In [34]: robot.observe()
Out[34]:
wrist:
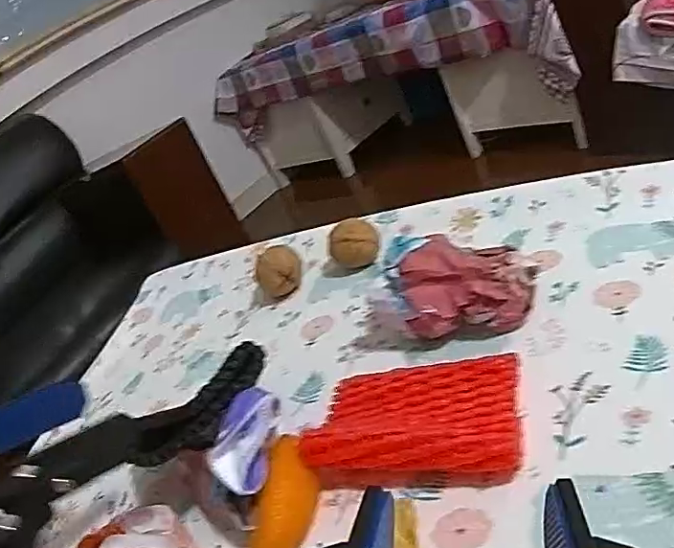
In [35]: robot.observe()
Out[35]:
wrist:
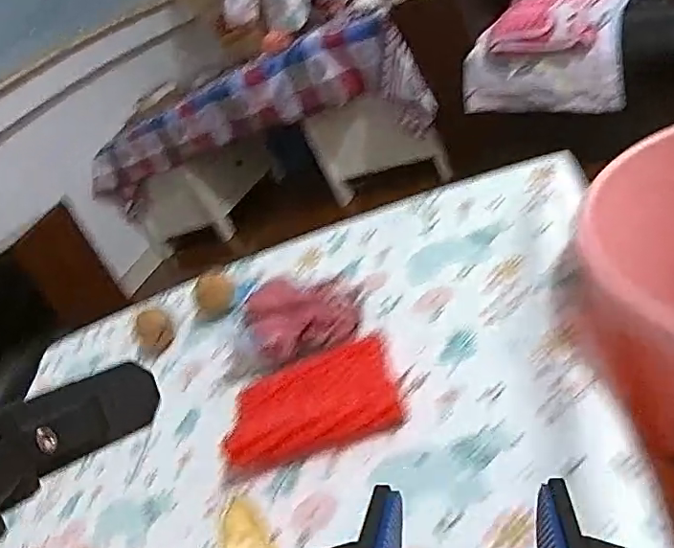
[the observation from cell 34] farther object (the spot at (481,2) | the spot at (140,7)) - the spot at (140,7)
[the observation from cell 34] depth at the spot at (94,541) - 23 centimetres
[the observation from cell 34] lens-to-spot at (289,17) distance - 233 centimetres
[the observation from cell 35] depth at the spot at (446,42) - 137 centimetres
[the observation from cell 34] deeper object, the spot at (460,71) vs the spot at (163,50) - the spot at (163,50)
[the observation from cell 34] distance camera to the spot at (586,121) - 140 centimetres
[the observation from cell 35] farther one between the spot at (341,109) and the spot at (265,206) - the spot at (265,206)
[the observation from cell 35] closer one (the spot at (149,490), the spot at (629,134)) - the spot at (149,490)
